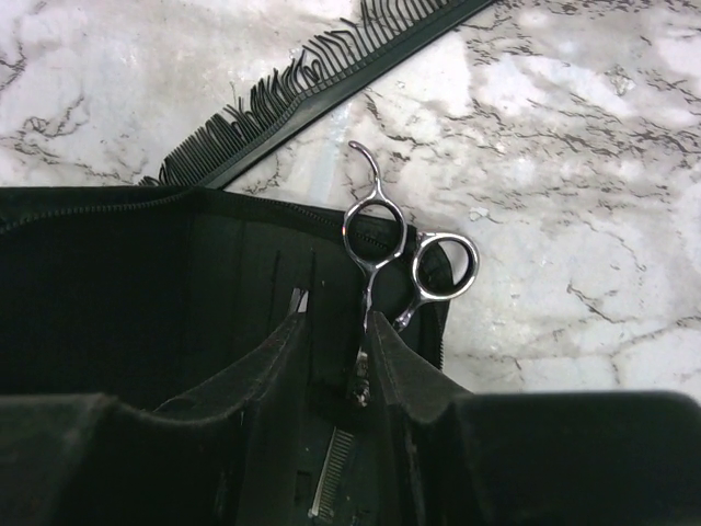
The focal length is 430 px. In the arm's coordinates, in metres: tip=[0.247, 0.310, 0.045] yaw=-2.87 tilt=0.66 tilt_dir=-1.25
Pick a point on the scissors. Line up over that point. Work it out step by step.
Scissors: at (424, 296)
Going straight down, the gripper lands at: (340, 300)
Gap right in the picture ≈ 0.033 m
Gap up in the picture ≈ 0.003 m
Picture right, in the arm's axes = (cos(yaw), sin(yaw)) = (cos(-2.87), sin(-2.87)) = (-0.963, -0.268)
Picture up, in the arm's axes = (-sin(yaw), cos(yaw)) = (0.268, -0.963)
Move = gap right * picture right + gap up * picture up = 0.033 * (-0.963, -0.268) + 0.003 * (0.268, -0.963) = (-0.031, -0.012) m
New position = tip + move = (0.247, 0.310) + (-0.031, -0.012) = (0.216, 0.298) m
Distance to move = sqrt((-0.031)^2 + (-0.012)^2) = 0.033 m
Lined up to begin with (within 0.02 m)? 0.033 >= 0.02, so no
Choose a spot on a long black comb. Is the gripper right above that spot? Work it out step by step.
Long black comb: at (344, 59)
Going straight down, the gripper lands at: (340, 300)
Gap right in the picture ≈ 0.002 m
Gap up in the picture ≈ 0.091 m
Picture right, in the arm's axes = (cos(yaw), sin(yaw)) = (cos(-2.87), sin(-2.87)) = (-0.963, -0.268)
Picture up, in the arm's axes = (-sin(yaw), cos(yaw)) = (0.268, -0.963)
Move = gap right * picture right + gap up * picture up = 0.002 * (-0.963, -0.268) + 0.091 * (0.268, -0.963) = (0.022, -0.088) m
New position = tip + move = (0.247, 0.310) + (0.022, -0.088) = (0.269, 0.222) m
Distance to move = sqrt(0.022^2 + (-0.088)^2) = 0.091 m
Lined up (within 0.02 m)? 0.091 >= 0.02, so no
